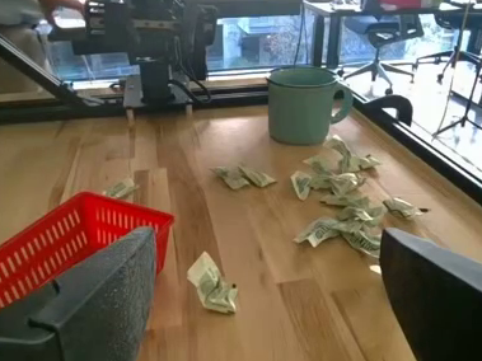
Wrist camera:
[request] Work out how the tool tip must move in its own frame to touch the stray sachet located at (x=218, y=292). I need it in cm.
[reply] Left: 2.5 cm; down: 17.8 cm; forward: 21.8 cm.
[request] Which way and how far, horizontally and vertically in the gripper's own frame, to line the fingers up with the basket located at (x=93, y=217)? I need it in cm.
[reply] Left: 15.2 cm; down: 13.3 cm.
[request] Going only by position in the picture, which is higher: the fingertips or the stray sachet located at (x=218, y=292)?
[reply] The fingertips.
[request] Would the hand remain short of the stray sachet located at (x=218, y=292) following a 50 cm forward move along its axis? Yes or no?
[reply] No.
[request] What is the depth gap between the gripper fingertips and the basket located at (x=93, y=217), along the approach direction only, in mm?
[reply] 279 mm.
